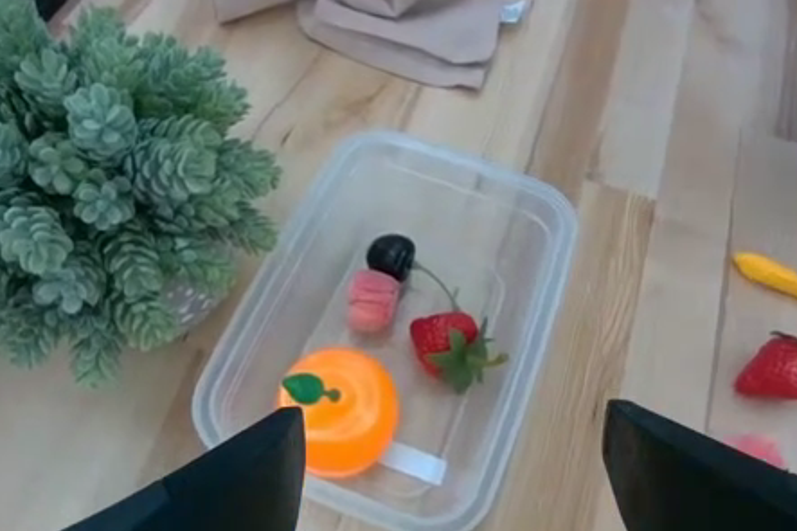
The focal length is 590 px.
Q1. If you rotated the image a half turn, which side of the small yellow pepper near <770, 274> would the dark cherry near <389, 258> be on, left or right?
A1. right

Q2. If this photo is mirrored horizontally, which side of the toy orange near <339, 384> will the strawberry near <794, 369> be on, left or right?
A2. left

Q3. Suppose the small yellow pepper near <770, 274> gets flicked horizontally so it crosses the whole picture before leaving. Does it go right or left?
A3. left

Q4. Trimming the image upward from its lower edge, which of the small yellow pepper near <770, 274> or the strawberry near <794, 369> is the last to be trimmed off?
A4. the small yellow pepper

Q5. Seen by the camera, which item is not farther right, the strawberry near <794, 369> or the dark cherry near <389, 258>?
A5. the dark cherry

